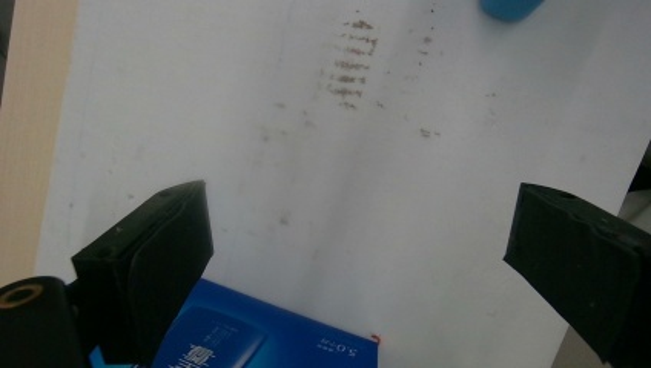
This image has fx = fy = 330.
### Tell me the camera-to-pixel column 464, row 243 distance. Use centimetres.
28.0

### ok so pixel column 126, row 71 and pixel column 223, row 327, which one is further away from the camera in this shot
pixel column 126, row 71

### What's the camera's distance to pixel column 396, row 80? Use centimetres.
27.5

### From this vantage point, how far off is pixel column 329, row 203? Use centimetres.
29.4

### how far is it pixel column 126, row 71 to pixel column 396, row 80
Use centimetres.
24.9

